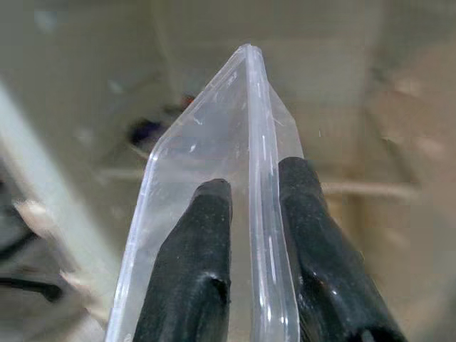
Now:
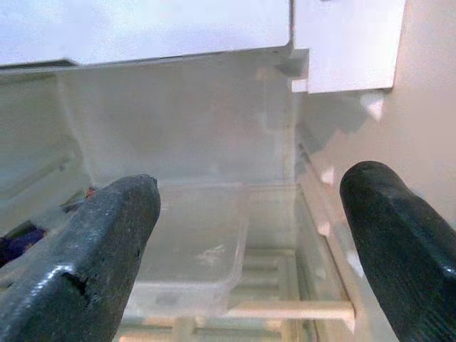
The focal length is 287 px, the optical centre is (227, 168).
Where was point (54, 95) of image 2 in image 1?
[153, 14]
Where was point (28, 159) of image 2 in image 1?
[138, 68]
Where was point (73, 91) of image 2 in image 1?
[169, 10]
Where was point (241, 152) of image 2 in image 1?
[314, 74]
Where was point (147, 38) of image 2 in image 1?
out of view
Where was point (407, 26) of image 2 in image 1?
out of view
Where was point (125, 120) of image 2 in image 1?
[213, 40]
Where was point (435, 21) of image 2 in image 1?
out of view
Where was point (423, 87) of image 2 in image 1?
out of view
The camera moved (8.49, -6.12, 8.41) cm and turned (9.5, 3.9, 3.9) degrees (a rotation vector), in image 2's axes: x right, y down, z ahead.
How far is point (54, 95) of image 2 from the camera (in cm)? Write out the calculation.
Same point in image 1: (153, 14)
Lens distortion: small
With the camera's turn undone = (153, 14) rotated by (-9.5, -3.9, -3.9) degrees = (129, 74)
Disparity in x = 129 - 54 = 75 px
Pixels from centre = 129 - 227 = -98 px
Depth = (focal length · move right - pixels from centre · move ahead) / disparity = (287 · 8.49 - (-98) · 8.41) / 75 = (2436.63 - (-824.18)) / 75 = 3260.81 / 75 = 43.5 cm
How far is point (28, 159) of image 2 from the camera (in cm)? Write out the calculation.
Same point in image 1: (138, 68)
Lens distortion: small
With the camera's turn undone = (138, 68) rotated by (-9.5, -3.9, -3.9) degrees = (115, 124)
Disparity in x = 115 - 28 = 87 px
Pixels from centre = 115 - 227 = -112 px
Depth = (focal length · move right - pixels from centre · move ahead) / disparity = (287 · 8.49 - (-112) · 8.41) / 87 = (2436.63 - (-941.92)) / 87 = 3378.55 / 87 = 38.8 cm
